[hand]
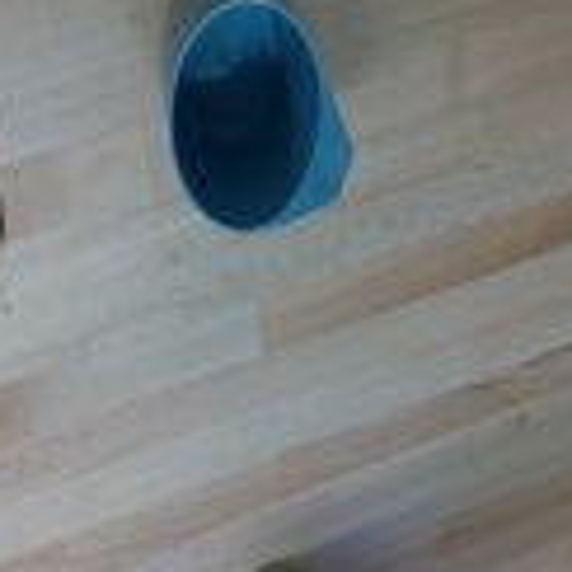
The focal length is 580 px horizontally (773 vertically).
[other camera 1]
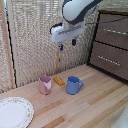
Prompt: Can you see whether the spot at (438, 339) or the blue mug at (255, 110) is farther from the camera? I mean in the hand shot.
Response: The spot at (438, 339) sits farther back.

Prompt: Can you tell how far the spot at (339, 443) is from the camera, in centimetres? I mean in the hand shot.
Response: About 48.7 centimeters from the camera.

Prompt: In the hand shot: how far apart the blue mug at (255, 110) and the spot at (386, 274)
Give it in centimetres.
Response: They're about 14.2 centimeters apart.

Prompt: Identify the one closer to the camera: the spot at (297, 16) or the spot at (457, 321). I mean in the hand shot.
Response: Closer: the spot at (297, 16)

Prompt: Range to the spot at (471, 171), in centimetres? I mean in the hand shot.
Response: About 43.0 centimeters.

